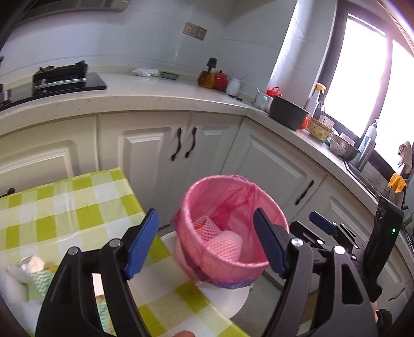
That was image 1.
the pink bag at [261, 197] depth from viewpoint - 39.0 centimeters
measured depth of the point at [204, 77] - 78.0 centimeters
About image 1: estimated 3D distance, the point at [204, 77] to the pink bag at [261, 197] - 72.1 centimeters
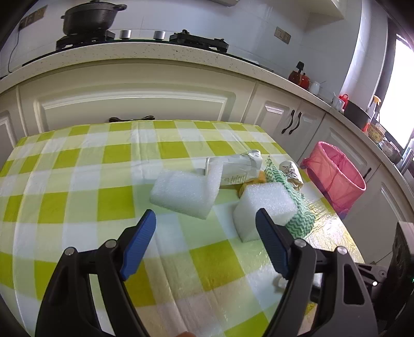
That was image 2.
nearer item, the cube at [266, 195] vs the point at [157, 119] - the cube at [266, 195]
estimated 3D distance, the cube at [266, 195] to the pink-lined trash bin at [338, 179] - 30.8 centimeters
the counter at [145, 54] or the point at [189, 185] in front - the point at [189, 185]
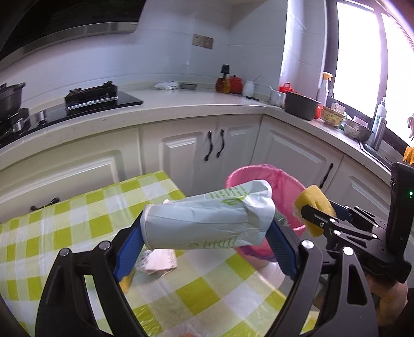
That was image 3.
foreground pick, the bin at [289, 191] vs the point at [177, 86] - the bin at [289, 191]
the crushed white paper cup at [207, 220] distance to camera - 9.3 centimeters
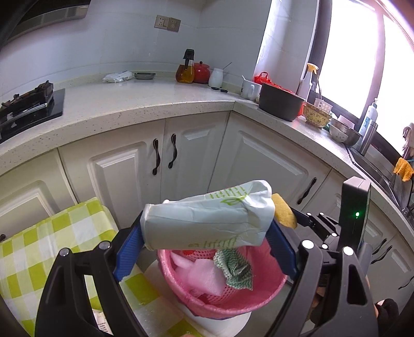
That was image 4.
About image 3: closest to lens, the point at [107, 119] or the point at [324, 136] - the point at [107, 119]
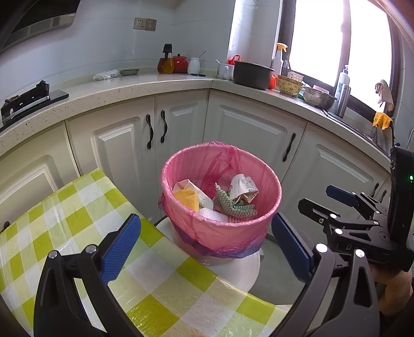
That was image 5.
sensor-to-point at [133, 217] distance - 9.4 centimeters
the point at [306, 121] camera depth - 48.8 centimeters
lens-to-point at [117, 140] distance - 42.4 centimeters
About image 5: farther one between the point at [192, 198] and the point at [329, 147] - the point at [329, 147]
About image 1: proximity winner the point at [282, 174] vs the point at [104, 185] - the point at [104, 185]
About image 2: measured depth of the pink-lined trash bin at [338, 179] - 31.8 centimeters
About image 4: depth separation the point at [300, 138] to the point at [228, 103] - 9.7 centimeters
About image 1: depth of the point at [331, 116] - 90.1 centimeters
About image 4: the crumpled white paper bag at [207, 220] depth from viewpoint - 9.4 centimeters
